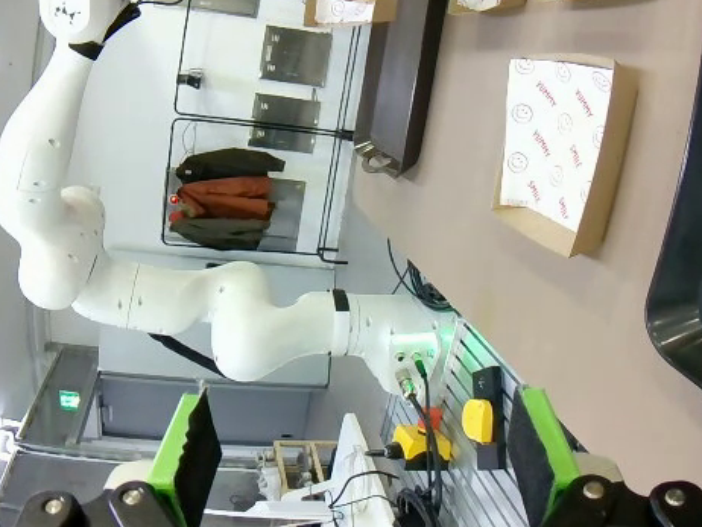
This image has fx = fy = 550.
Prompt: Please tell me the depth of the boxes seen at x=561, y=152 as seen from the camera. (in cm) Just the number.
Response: 43.2

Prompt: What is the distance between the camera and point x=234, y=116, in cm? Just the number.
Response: 407.5

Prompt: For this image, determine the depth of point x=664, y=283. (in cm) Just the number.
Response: 28.7

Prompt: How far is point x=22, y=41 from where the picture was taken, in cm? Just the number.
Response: 301.5

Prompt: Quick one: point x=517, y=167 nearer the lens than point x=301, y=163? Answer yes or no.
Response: yes

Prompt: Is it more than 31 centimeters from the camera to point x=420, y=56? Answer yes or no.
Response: yes

